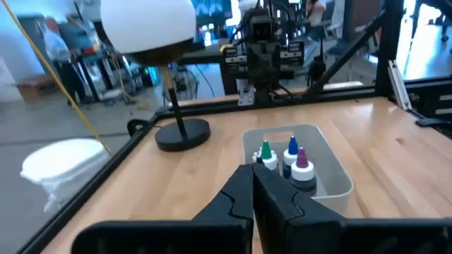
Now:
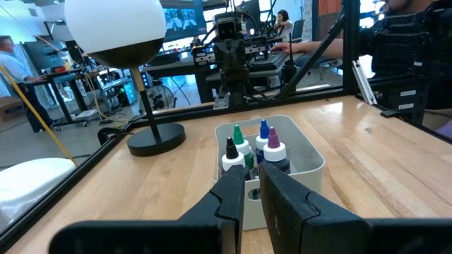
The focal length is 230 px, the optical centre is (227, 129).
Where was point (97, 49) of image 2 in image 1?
[130, 49]
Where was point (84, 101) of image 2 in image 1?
[110, 80]
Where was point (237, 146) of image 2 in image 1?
[265, 161]
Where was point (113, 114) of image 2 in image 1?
[137, 95]
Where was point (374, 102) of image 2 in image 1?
[409, 107]
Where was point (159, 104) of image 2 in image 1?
[181, 87]
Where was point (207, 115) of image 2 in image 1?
[231, 110]
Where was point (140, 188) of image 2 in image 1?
[168, 186]
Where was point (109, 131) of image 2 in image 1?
[137, 122]
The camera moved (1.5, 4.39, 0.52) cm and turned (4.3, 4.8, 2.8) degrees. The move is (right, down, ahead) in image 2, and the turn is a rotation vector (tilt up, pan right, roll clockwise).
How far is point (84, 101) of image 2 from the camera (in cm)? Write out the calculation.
Same point in image 1: (110, 80)
Lens distortion: small
Without the rotation = (110, 80) rotated by (-4.3, -4.8, -2.8) degrees = (84, 102)
Parallax in y = 102 - 101 = 1 px, too small to triangulate
Depth by eye ≈ 420.8 cm
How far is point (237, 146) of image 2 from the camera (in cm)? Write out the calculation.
Same point in image 1: (265, 161)
Lens distortion: small
Without the rotation = (265, 161) rotated by (-4.3, -4.8, -2.8) degrees = (248, 177)
Parallax in y = 177 - 146 = 31 px
Pixels from centre = 177 - 129 = 48 px
Depth = (focal length × move down - pixels from centre × move ahead) / parallax = (230 × 4.39 - 48 × 0.52) / 31 = (1009.7 - 24.96) / 31 = 984.74 / 31 = 31.8 cm
